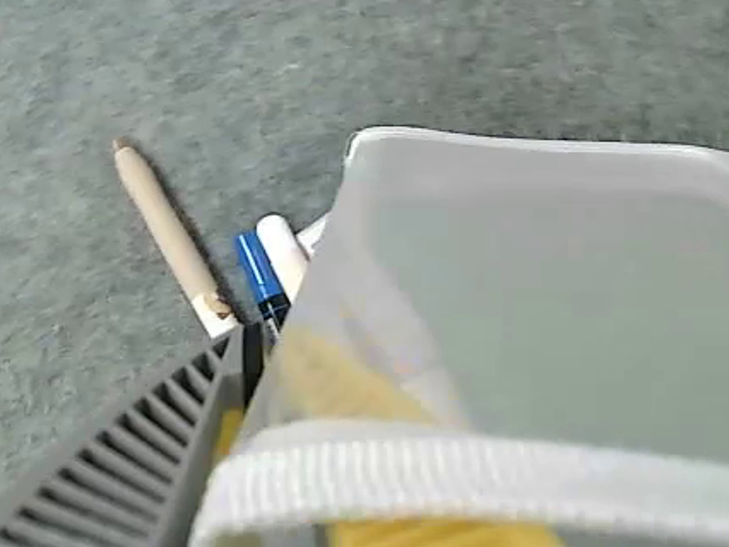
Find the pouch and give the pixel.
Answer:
[587, 288]

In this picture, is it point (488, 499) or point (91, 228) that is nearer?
point (488, 499)

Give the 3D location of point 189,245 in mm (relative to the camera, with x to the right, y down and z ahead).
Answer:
(-62, -10, 270)

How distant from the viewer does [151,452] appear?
0.083 meters

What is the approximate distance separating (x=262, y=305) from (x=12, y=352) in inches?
3.48

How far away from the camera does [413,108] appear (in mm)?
291

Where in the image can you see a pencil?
(165,238)

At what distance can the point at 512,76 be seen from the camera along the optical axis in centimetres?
29.5

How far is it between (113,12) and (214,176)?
0.082 meters

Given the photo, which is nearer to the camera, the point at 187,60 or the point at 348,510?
the point at 348,510

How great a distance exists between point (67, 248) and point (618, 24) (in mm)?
222

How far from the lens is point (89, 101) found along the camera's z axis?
28.6cm

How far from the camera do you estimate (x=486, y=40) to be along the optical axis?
0.980 feet

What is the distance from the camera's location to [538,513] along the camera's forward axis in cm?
7.5

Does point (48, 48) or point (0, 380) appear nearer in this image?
point (0, 380)

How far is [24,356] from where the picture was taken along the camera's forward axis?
262 mm

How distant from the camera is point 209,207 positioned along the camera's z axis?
278 mm

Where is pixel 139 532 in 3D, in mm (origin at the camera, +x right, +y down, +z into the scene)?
(-21, 24, 73)
